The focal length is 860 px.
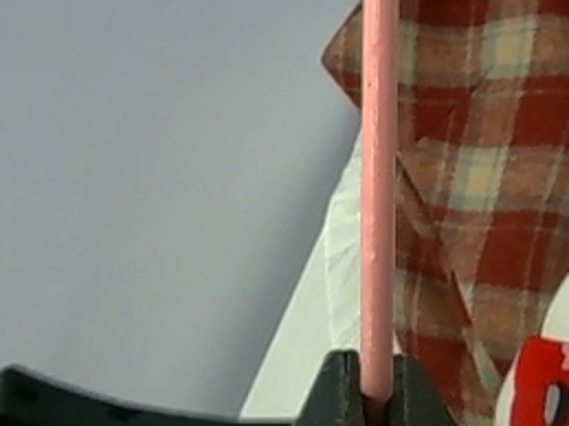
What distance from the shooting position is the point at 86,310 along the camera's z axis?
84.2cm

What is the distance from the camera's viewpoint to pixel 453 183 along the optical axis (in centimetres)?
57.5

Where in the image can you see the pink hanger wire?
(381,51)

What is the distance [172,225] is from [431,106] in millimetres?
357

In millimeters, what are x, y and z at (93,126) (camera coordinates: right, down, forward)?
(-169, -77, 800)

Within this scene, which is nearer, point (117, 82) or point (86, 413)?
point (86, 413)

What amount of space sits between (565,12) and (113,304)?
51.0 cm

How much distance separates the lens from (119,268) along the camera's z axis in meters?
0.851

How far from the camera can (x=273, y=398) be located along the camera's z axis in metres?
0.875

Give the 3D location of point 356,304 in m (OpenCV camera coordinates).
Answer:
(0.070, 0.087, 0.813)

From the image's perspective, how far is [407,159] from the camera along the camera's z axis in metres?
0.597

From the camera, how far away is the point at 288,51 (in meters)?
0.896

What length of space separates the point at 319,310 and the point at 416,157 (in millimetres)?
313

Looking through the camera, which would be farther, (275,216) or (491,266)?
(275,216)

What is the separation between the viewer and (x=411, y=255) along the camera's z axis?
24.43 inches

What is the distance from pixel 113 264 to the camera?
2.773ft

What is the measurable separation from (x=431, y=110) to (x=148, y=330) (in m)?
0.420

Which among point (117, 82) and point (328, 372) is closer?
point (328, 372)
